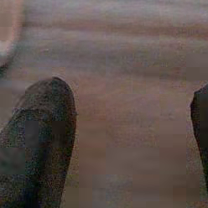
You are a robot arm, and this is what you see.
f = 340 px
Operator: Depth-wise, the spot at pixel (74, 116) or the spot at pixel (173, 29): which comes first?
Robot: The closer one is the spot at pixel (74, 116).
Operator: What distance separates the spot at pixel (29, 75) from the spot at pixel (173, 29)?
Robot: Roughly 6.5 cm.
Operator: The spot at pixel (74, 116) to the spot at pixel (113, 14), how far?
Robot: Estimated: 6.6 cm.
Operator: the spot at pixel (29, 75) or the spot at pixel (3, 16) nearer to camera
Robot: The spot at pixel (29, 75) is closer to the camera.
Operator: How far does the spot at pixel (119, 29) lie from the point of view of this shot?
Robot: 14.7 cm, roughly.
